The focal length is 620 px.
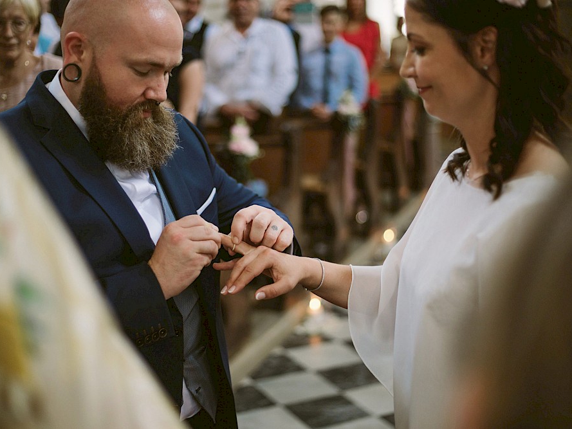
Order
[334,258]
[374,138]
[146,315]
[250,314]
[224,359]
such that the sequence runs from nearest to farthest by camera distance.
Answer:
[146,315]
[224,359]
[250,314]
[334,258]
[374,138]

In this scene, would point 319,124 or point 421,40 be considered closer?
point 421,40

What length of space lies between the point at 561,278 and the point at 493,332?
0.07 meters

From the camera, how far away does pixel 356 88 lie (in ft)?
24.2

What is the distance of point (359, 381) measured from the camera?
393cm

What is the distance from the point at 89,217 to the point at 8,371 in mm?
1106

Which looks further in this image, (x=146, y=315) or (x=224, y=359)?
(x=224, y=359)

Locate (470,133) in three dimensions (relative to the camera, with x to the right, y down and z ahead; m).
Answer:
(0.44, -0.19, 1.48)

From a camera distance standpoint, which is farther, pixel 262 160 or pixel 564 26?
pixel 262 160

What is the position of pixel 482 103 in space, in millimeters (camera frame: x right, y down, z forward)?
(451, -254, 1440)

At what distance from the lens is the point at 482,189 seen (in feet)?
4.81

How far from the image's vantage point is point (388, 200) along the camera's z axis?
322 inches

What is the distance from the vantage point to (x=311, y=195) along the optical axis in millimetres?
5691

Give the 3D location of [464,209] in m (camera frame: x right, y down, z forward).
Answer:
(0.42, -0.01, 1.49)

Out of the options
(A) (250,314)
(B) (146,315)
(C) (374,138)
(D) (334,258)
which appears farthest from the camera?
(C) (374,138)

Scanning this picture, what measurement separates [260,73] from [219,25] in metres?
0.82

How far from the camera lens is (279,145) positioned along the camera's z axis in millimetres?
4660

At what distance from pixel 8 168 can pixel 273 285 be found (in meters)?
1.29

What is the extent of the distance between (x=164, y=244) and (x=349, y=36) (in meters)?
7.45

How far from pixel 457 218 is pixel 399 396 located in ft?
1.59

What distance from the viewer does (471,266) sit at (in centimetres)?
137

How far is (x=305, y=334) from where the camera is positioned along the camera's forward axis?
4.60m

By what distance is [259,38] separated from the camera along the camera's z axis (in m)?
6.45
